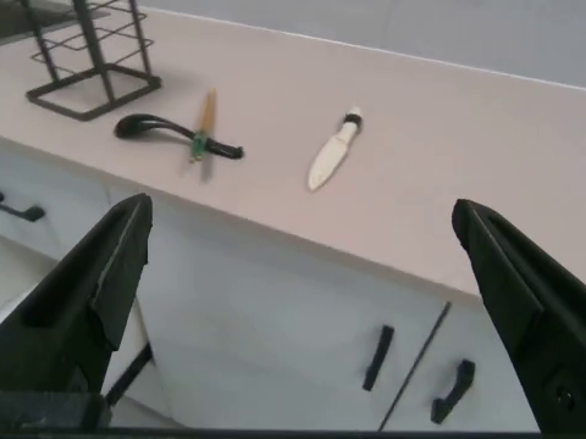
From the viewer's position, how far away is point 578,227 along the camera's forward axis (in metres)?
0.436

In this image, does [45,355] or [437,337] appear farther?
[437,337]

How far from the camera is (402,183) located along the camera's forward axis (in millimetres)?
464

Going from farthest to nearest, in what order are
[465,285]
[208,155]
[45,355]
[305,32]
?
[305,32], [208,155], [465,285], [45,355]

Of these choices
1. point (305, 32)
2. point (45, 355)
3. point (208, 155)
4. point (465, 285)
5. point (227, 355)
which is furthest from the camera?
point (305, 32)

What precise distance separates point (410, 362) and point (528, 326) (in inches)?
16.94

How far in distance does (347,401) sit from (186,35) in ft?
2.315

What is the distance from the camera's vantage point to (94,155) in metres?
0.459

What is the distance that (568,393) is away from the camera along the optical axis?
0.252 feet

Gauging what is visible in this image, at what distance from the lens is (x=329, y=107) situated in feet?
1.908

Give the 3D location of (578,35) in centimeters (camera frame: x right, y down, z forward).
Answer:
(49.4, -31.9, 71.3)

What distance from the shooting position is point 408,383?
0.510 m

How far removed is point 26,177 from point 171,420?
69.4 cm

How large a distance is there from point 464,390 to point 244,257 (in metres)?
0.276

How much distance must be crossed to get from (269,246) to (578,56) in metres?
0.687

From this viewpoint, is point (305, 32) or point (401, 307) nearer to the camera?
point (401, 307)

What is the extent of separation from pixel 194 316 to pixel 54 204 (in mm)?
255

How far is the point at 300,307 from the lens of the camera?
487mm

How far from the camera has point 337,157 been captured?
0.469 metres

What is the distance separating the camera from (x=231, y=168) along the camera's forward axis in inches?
18.09

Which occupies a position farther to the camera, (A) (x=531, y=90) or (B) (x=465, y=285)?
(A) (x=531, y=90)

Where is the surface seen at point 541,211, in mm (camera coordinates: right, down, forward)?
(273, -9, 452)

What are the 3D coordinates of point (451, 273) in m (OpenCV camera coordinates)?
(0.146, 0.050, 0.378)
